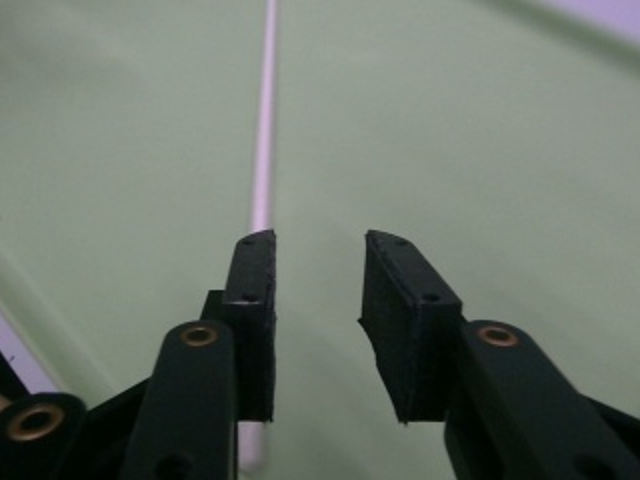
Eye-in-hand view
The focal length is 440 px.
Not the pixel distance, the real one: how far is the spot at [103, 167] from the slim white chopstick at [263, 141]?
0.070 meters
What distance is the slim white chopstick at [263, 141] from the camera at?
0.188 meters
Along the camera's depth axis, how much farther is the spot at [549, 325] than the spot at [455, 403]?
0.078 meters
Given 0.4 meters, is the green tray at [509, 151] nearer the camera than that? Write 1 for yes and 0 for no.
1
